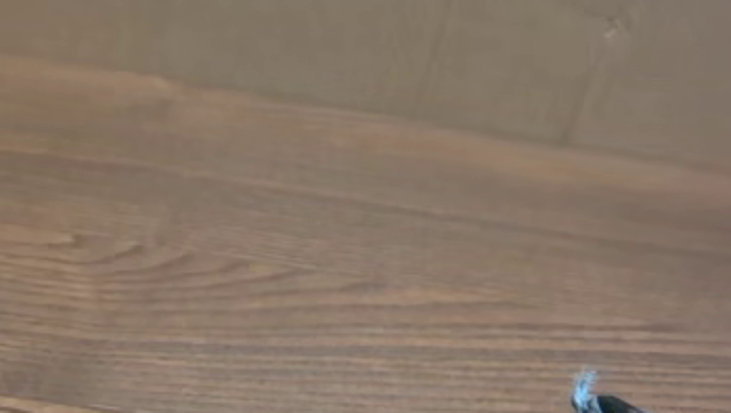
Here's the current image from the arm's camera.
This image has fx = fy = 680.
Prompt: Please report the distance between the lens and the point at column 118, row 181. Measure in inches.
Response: approximately 17.1 in

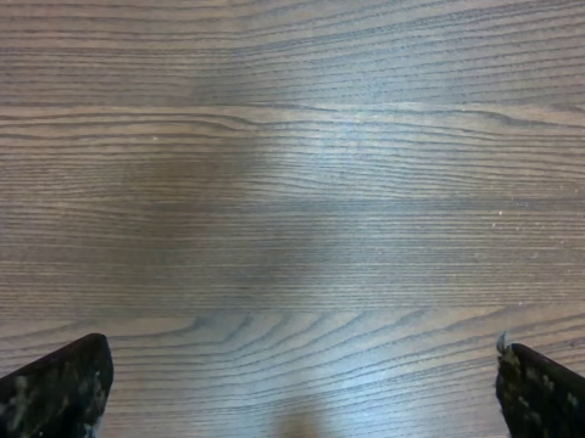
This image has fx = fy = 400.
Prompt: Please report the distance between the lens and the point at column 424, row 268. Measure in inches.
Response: approximately 12.4 in

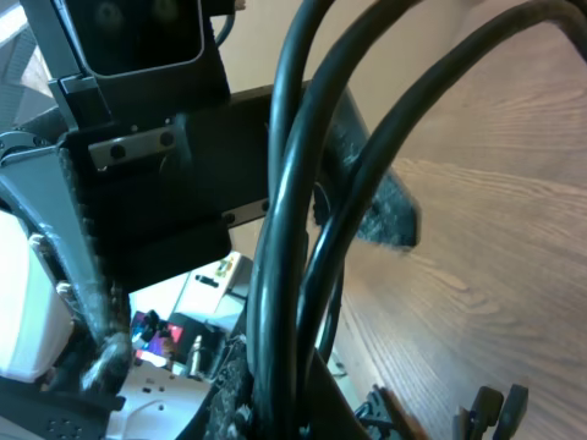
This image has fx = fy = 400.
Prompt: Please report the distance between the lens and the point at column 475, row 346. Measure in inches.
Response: approximately 18.9 in

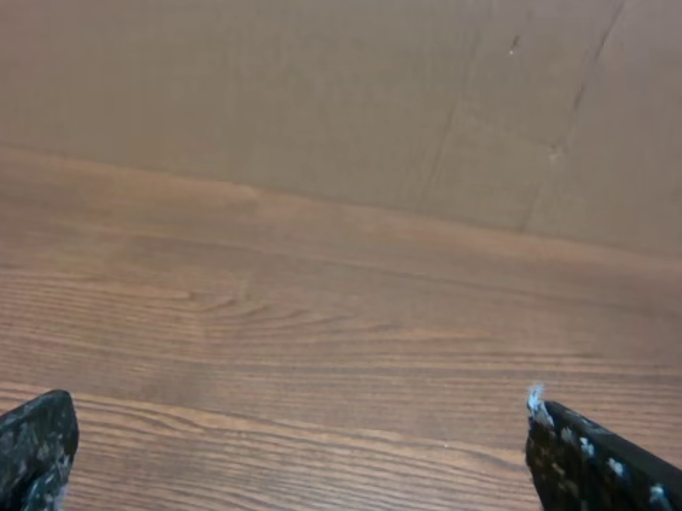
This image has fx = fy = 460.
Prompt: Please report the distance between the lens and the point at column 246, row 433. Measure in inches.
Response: approximately 11.1 in

